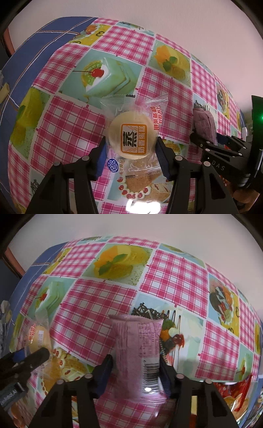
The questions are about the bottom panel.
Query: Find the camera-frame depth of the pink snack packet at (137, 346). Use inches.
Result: 3.7 inches, roughly.
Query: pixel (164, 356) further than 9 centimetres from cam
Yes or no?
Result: Yes
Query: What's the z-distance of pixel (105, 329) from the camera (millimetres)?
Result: It's 134 millimetres away.
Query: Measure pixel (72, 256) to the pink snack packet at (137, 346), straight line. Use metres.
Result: Roughly 0.280 metres in a straight line.
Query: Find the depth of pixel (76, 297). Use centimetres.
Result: Pixel (76, 297) sits about 14.8 centimetres away.
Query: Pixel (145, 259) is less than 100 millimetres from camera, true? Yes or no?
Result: No
